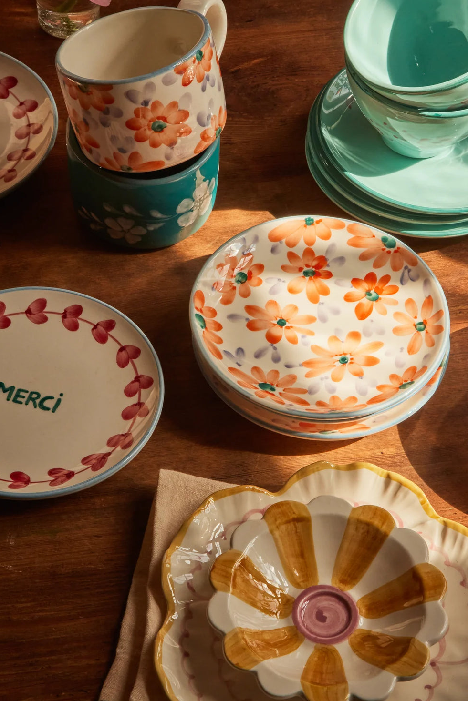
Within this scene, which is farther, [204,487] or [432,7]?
[432,7]

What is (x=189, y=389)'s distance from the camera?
681 mm

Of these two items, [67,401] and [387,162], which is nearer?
[67,401]

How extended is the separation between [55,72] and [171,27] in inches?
11.0

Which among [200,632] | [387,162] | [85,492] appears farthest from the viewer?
[387,162]

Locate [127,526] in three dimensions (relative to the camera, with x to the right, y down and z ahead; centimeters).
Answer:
(-10, 16, 60)

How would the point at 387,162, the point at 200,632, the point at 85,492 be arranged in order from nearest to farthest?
the point at 200,632 < the point at 85,492 < the point at 387,162

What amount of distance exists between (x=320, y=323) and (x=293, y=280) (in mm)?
60

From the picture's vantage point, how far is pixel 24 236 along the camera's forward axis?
0.78 meters

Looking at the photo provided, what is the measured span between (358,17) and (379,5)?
0.18 feet

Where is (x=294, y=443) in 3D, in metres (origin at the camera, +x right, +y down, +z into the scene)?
(0.06, 0.09, 0.65)

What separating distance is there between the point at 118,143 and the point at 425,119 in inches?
12.0

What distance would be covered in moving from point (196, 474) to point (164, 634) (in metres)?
0.16

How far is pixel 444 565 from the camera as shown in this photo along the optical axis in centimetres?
54

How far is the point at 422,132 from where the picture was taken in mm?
698

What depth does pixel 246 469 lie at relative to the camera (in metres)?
0.63

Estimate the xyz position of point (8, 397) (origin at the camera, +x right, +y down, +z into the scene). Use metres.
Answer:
(-0.22, 0.05, 0.65)

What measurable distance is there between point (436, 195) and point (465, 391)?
8.9 inches

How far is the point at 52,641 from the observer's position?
1.81 ft

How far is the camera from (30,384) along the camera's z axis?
2.16ft

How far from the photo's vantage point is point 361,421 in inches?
23.9

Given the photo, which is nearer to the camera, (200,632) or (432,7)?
(200,632)

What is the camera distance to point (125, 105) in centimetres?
60
